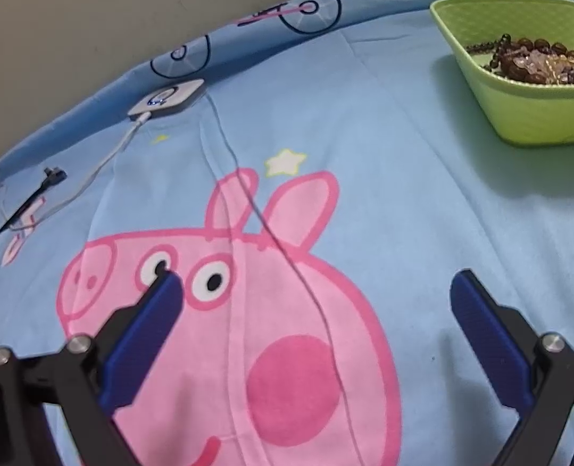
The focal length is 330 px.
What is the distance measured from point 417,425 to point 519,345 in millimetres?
60

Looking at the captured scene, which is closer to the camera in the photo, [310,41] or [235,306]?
[235,306]

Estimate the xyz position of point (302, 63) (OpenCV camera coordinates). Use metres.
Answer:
(0.014, -0.164, 0.289)

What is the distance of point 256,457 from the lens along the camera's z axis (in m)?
0.113

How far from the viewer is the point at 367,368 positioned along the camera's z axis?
122 millimetres

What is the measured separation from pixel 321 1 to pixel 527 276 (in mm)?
328

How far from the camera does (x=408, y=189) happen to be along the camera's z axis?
0.166 metres

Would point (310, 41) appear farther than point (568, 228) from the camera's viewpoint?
Yes

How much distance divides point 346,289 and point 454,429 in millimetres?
79

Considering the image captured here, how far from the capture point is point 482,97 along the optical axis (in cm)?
15.0

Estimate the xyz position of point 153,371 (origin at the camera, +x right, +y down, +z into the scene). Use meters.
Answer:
(-0.070, 0.074, 0.150)

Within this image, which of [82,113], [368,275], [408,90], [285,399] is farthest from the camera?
[82,113]

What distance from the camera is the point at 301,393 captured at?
0.125m

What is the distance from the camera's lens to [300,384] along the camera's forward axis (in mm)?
127

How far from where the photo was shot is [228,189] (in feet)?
0.697

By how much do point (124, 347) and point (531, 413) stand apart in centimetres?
9.2

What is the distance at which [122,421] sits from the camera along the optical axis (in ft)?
0.449

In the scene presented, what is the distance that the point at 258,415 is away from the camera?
4.89 inches

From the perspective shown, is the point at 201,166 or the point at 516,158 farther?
the point at 201,166

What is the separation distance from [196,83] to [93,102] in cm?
15.1

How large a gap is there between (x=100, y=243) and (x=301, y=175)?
161mm

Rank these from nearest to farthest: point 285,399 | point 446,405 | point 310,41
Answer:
point 446,405
point 285,399
point 310,41

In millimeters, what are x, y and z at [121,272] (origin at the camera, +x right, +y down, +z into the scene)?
(-111, 29, 199)
